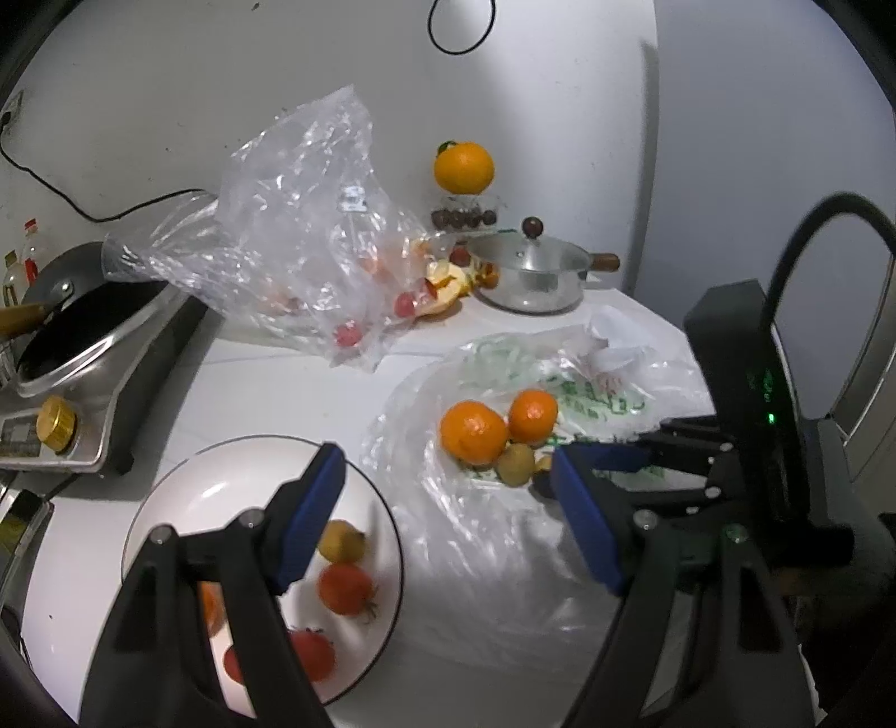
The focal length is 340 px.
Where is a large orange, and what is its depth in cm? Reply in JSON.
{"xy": [471, 430], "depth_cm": 20.3}
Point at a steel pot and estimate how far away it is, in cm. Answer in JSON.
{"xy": [530, 271], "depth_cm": 37.2}
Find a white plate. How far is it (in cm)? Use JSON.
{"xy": [234, 476], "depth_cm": 18.7}
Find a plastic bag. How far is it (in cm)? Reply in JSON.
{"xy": [303, 248], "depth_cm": 29.3}
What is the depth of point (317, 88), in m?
0.404
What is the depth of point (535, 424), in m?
0.221
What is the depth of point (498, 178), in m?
0.607
